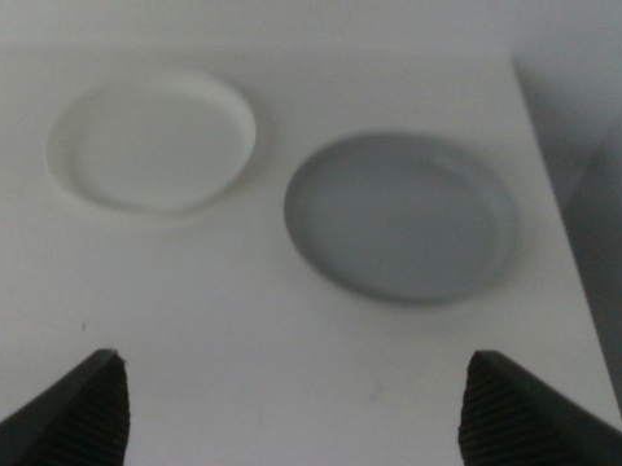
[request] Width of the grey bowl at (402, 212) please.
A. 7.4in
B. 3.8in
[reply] A
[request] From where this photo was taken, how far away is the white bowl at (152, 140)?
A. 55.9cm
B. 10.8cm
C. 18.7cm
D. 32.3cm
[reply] A
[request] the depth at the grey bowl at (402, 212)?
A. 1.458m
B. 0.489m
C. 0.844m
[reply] B
